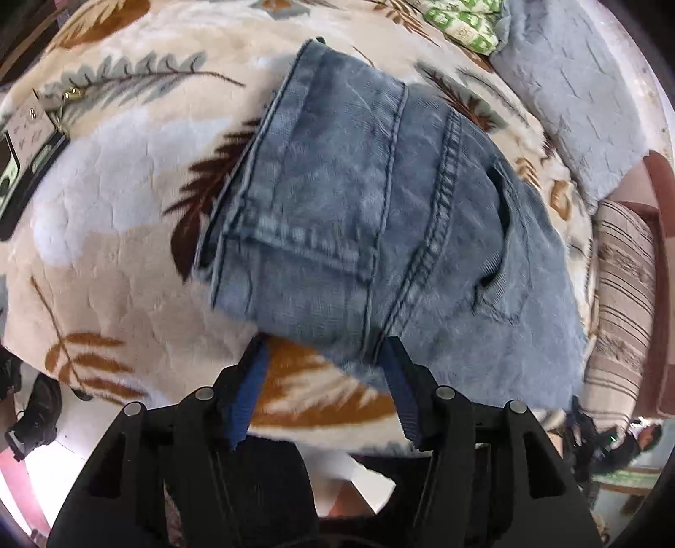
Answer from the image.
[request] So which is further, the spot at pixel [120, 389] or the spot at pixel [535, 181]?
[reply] spot at pixel [535, 181]
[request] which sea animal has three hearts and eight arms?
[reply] an octopus has three hearts and eight arms.
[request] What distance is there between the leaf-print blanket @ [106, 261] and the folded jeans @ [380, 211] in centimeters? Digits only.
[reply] 13.9
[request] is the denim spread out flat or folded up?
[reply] folded up
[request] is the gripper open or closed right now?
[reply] it's open, with a wide gap between its two fingers.
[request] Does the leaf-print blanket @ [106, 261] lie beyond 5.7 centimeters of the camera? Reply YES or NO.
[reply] YES.
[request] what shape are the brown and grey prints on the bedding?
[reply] leaves and fern-like sprigs
